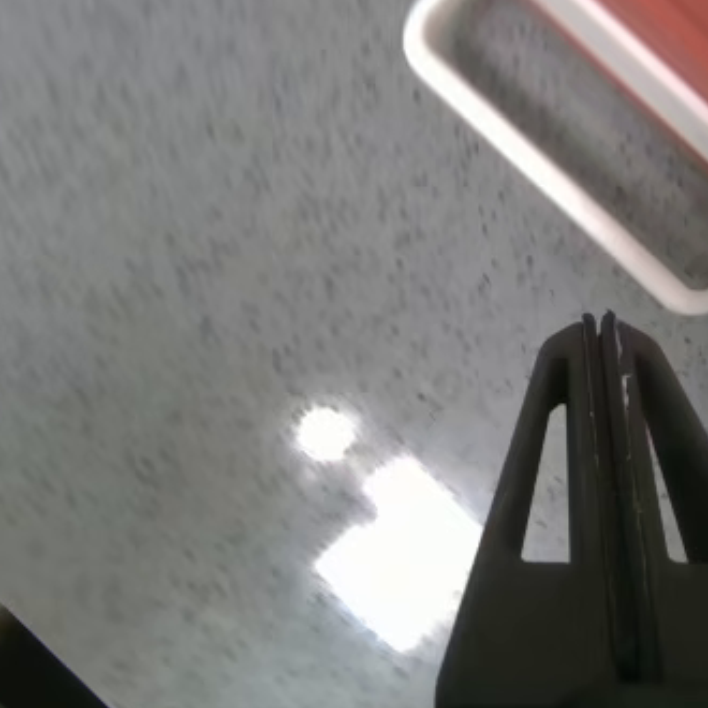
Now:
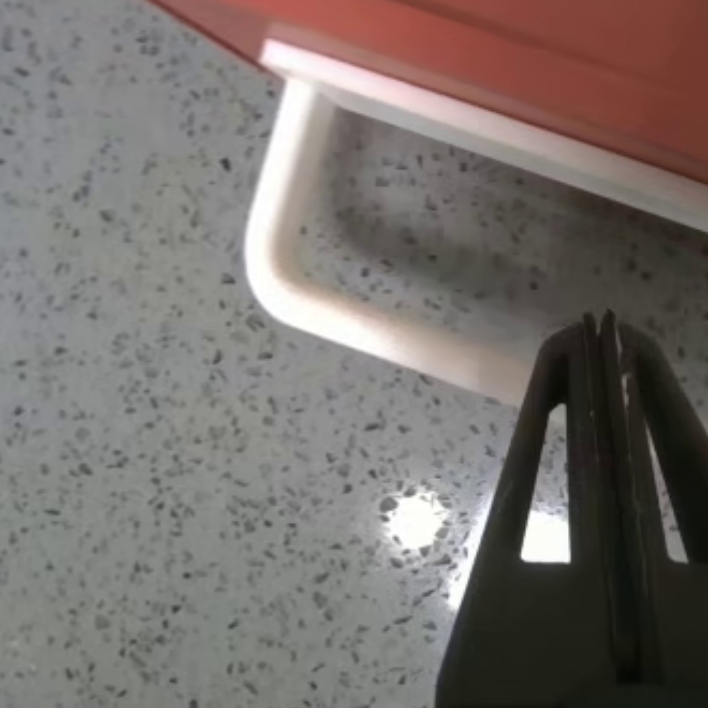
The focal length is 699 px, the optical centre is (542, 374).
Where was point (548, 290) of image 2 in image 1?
[567, 140]
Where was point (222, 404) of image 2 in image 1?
[324, 127]
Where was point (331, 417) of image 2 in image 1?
[392, 165]
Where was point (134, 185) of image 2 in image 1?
out of view
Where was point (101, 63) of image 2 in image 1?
out of view
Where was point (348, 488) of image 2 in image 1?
[383, 216]
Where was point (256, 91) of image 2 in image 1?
out of view
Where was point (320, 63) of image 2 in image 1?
out of view
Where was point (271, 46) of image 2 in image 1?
out of view
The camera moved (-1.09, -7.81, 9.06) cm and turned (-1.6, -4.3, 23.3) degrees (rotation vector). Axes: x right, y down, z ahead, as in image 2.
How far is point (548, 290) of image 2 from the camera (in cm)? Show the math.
Same point in image 1: (567, 140)
Lens distortion: small
Without the rotation = (567, 140) rotated by (1.6, 4.3, -23.3) degrees = (519, 117)
Disparity in y = 117 − 290 = -173 px
Pixels from centre = 117 − 374 = -257 px
Depth = (focal length × move down − pixels from centre × move ahead) ÷ disparity = (699 × (-7.81) − (-257) × 9.06) ÷ (-173) = (-5459.19 − (-2328.42)) ÷ (-173) = -3130.77 ÷ (-173) = 18.1 cm
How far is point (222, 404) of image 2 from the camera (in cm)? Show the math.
Same point in image 1: (324, 127)
Lens distortion: small
Without the rotation = (324, 127) rotated by (1.6, 4.3, -23.3) degrees = (296, 207)
Disparity in y = 207 − 404 = -197 px
Pixels from centre = 207 − 374 = -167 px
Depth = (focal length × move down − pixels from centre × move ahead) ÷ disparity = (699 × (-7.81) − (-167) × 9.06) ÷ (-197) = (-5459.19 − (-1513.02)) ÷ (-197) = -3946.17 ÷ (-197) = 20.0 cm
